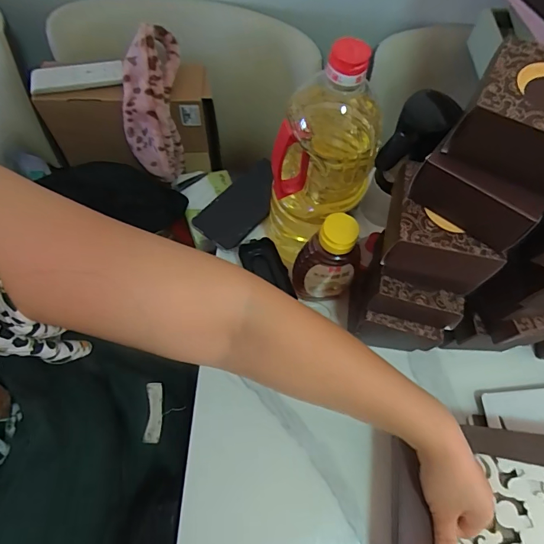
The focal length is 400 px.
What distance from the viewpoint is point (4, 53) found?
0.65 meters

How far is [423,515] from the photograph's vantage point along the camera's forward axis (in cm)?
39.7

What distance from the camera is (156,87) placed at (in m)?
0.57

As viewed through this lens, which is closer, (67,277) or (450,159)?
(67,277)

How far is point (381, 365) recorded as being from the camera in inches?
13.32

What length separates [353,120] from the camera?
1.299 ft

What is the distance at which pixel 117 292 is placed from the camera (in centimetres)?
25.1

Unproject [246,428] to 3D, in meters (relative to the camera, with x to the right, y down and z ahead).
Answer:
(-0.031, 0.186, 0.476)

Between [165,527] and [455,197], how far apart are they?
1.411 feet

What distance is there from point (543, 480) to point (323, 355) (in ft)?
1.08

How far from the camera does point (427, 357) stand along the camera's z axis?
515 mm

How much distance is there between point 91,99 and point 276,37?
0.983ft

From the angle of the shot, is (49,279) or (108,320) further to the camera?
(108,320)

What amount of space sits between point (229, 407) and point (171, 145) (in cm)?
40.5

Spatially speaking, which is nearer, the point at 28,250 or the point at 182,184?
the point at 28,250

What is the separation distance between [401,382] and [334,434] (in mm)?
158

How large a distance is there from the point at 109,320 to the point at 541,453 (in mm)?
469

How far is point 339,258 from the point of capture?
432 millimetres

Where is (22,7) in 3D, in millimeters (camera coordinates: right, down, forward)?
(-469, -497, 751)

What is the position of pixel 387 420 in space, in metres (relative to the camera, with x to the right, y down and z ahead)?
(0.101, 0.130, 0.349)

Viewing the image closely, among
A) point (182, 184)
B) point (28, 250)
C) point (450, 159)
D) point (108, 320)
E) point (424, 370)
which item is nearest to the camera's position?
point (28, 250)

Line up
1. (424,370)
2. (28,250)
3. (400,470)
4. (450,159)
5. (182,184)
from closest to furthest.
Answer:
1. (28,250)
2. (450,159)
3. (400,470)
4. (424,370)
5. (182,184)

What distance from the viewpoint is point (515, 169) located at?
29.4 centimetres
